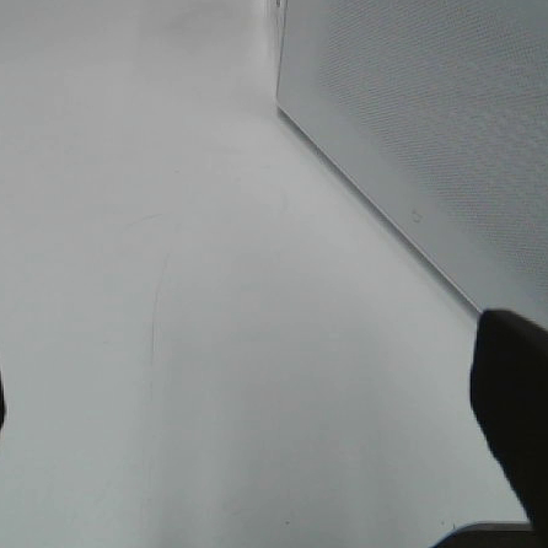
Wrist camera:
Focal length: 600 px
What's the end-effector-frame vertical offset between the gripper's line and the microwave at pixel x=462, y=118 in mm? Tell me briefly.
Target offset 7 millimeters up.
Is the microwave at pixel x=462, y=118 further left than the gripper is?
Nope.
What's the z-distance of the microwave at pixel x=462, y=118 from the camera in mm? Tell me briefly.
The camera is 345 millimeters from the microwave at pixel x=462, y=118.
